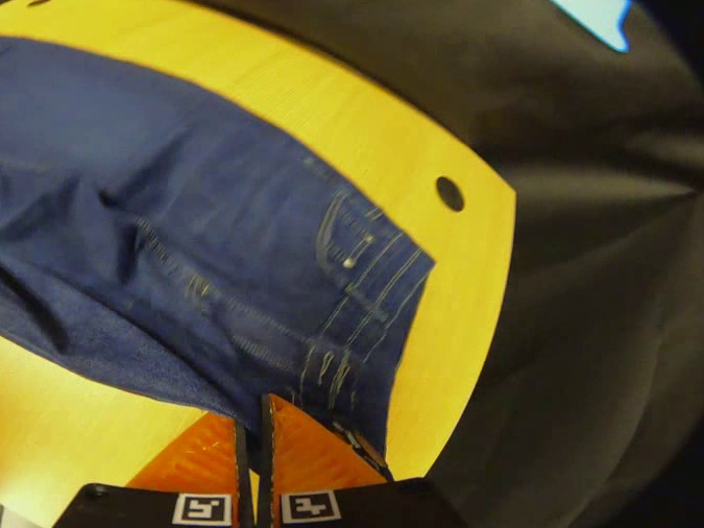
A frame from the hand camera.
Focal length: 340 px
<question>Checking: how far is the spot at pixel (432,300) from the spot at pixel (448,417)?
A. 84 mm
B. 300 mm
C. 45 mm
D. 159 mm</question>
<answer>D.</answer>
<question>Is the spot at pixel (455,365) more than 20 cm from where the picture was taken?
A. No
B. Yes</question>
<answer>B.</answer>
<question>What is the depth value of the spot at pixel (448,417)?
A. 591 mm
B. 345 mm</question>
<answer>B.</answer>
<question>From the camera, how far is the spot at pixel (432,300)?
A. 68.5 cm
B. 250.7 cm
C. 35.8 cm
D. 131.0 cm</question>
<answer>C.</answer>
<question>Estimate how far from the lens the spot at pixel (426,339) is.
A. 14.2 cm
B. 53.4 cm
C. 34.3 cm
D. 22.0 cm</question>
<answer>C.</answer>
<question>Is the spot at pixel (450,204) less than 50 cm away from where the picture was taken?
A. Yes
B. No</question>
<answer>A.</answer>
